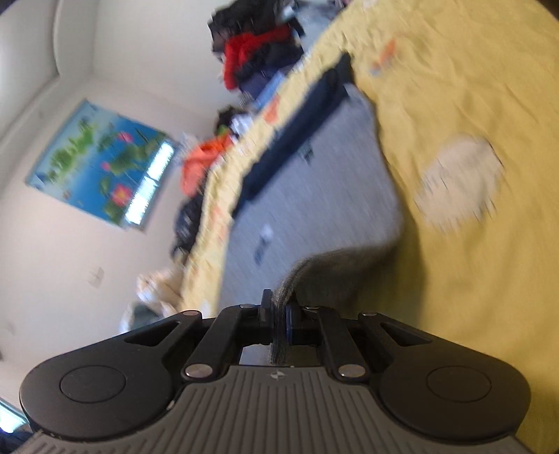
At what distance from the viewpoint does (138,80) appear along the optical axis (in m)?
2.470

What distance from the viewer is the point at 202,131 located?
2881 mm

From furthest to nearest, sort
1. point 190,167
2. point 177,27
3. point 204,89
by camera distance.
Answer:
1. point 204,89
2. point 177,27
3. point 190,167

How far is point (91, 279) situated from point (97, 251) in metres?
0.264

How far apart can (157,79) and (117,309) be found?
2.572m

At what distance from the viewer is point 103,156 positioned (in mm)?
2218

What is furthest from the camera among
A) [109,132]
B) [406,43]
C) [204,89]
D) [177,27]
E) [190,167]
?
[204,89]

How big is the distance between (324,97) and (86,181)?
8.660 feet

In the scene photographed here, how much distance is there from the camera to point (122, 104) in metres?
2.449

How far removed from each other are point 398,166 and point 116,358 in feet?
0.743

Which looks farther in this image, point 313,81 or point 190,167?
point 190,167

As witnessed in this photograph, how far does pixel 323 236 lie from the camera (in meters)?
0.262

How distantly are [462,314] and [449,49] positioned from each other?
0.239 m

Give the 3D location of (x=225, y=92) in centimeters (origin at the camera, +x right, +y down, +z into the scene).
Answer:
(-57.2, -161.3, 261.4)

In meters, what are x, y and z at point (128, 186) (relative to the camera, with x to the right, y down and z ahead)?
(-1.491, -0.479, 2.298)

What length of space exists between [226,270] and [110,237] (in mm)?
2133

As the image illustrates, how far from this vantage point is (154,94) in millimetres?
2668

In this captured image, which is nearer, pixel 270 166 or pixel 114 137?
pixel 270 166

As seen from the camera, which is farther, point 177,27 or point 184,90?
point 184,90

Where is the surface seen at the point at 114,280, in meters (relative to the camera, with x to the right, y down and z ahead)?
(-1.471, 0.424, 2.020)

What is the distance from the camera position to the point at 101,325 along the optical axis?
1843 mm

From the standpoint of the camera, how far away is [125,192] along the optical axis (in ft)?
7.448

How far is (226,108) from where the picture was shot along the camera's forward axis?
9.184 ft
